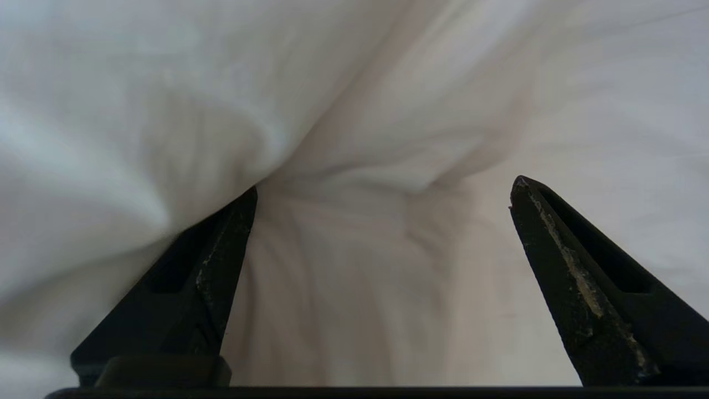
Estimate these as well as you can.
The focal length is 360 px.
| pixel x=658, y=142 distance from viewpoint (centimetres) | 20 |
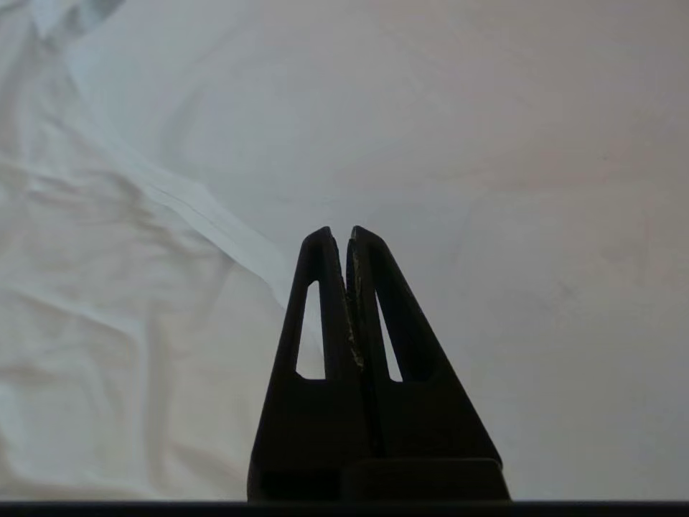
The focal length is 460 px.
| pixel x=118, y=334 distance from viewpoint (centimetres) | 33 |
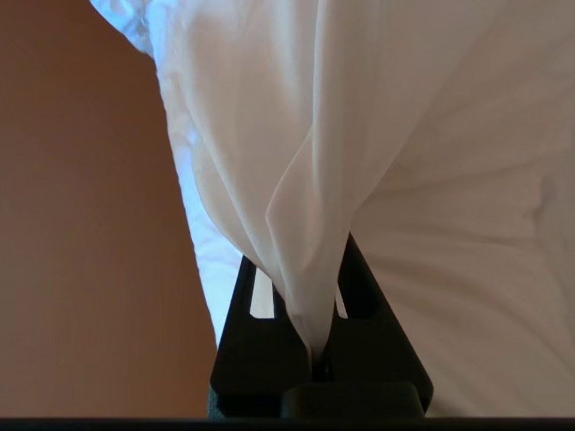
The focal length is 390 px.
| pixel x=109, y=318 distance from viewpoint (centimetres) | 138 |
